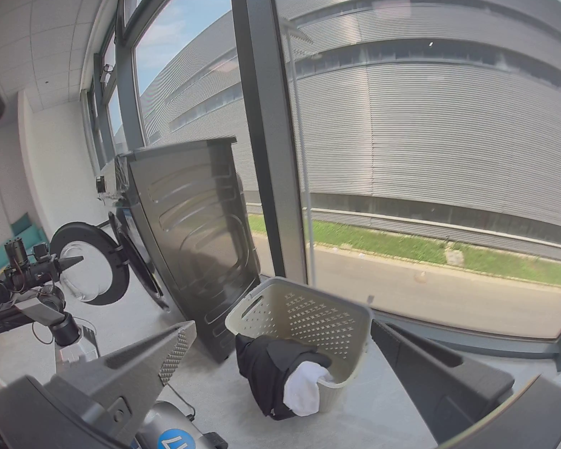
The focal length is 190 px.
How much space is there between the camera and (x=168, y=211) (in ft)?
1.506

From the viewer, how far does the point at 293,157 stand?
681 millimetres

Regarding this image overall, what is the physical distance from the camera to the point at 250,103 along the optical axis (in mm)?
530

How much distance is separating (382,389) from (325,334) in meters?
0.311

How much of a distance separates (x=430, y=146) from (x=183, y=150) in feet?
2.353

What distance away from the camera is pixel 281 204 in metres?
0.673

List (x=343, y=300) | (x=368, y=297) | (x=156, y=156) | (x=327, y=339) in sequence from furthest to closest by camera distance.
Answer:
1. (x=368, y=297)
2. (x=327, y=339)
3. (x=343, y=300)
4. (x=156, y=156)

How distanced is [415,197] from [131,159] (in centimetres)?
78.4

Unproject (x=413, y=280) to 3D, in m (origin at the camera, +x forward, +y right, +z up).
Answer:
(0.630, 0.533, -0.220)

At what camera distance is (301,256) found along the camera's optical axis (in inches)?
33.14

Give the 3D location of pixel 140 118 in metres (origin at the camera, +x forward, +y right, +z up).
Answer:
(1.302, -1.251, 0.959)

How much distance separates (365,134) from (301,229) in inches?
17.62

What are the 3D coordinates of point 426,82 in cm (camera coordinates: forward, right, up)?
(37.2, 41.9, 41.6)

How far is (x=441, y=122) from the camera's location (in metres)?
0.397

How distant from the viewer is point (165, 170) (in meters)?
0.439

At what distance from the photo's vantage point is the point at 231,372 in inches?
24.79

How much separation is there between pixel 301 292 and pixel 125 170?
0.610m

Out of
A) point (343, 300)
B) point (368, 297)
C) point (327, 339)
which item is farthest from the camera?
point (368, 297)

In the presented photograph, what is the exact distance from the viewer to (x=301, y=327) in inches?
26.97

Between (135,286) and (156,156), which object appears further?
(135,286)

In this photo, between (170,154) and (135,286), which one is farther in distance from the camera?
(135,286)

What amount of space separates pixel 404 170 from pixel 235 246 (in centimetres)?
64.0
